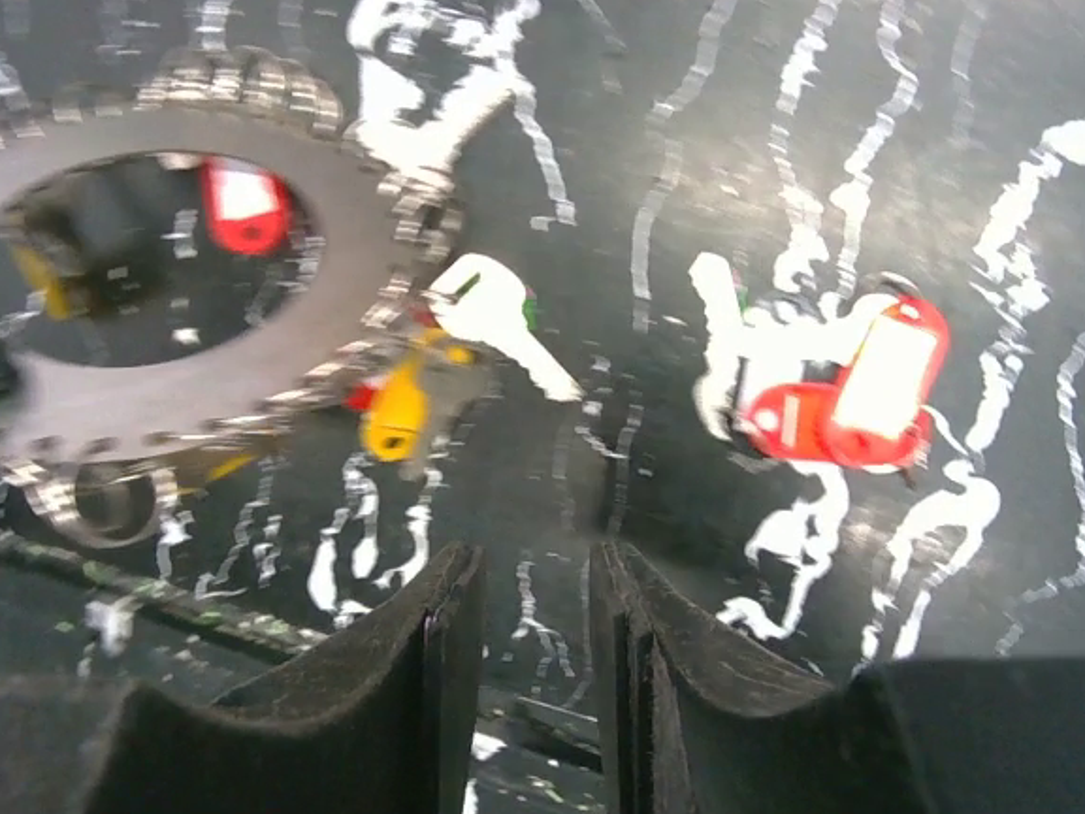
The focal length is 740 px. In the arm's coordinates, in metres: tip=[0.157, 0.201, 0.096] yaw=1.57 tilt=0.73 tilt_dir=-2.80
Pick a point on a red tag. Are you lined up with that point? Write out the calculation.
Red tag: pixel (243, 196)
Where the gripper would land, going straight down: (601, 457)
Gap right in the image ≈ -0.105 m
Gap up in the image ≈ 0.078 m
Image right, in the arm's axes = (cos(yaw), sin(yaw)) = (cos(1.57), sin(1.57)) = (0.001, 1.000)
Image up, in the arm's axes = (-sin(yaw), cos(yaw)) = (-1.000, 0.001)
Move = gap right · image right + gap up · image up = -0.105 · (0.001, 1.000) + 0.078 · (-1.000, 0.001) = (-0.078, -0.105) m
New position = tip + move = (0.157, 0.201) + (-0.078, -0.105) = (0.079, 0.096) m
Distance to move = √((-0.078)² + (-0.105)²) = 0.131 m
Lined up (within 0.02 m)? 0.131 ≥ 0.02, so no
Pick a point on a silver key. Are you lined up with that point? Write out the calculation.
Silver key: pixel (479, 298)
Where the gripper would land, going straight down: (601, 457)
Gap right in the image ≈ -0.039 m
Gap up in the image ≈ 0.048 m
Image right, in the arm's axes = (cos(yaw), sin(yaw)) = (cos(1.57), sin(1.57)) = (0.001, 1.000)
Image up, in the arm's axes = (-sin(yaw), cos(yaw)) = (-1.000, 0.001)
Move = gap right · image right + gap up · image up = -0.039 · (0.001, 1.000) + 0.048 · (-1.000, 0.001) = (-0.048, -0.039) m
New position = tip + move = (0.157, 0.201) + (-0.048, -0.039) = (0.109, 0.162) m
Distance to move = √((-0.048)² + (-0.039)²) = 0.062 m
Lined up (within 0.02 m)? 0.062 ≥ 0.02, so no
